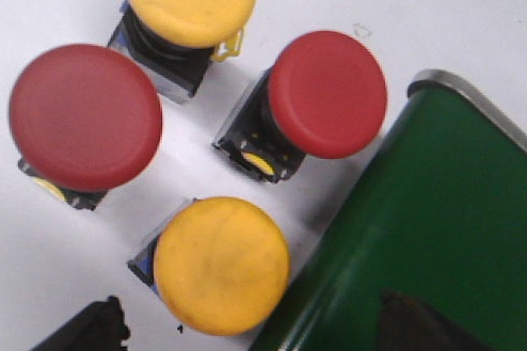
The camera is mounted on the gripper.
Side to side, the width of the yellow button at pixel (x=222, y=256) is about 37 millimeters.
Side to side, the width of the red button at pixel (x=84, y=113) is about 37 millimeters.
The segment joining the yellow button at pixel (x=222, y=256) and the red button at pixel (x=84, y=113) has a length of 52 millimeters.
